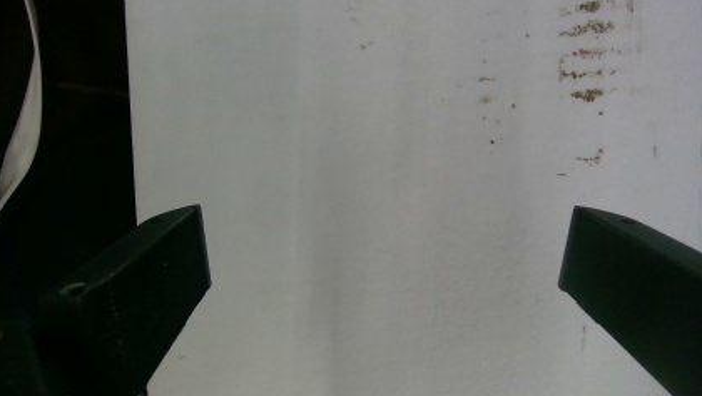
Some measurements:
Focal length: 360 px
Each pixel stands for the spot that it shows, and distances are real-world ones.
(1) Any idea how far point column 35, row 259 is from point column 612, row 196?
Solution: around 0.314m
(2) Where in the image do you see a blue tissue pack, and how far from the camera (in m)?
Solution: not found
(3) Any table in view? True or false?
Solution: true
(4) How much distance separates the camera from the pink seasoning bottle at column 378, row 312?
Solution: not in view
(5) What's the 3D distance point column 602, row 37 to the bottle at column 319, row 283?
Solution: can't see any bottle
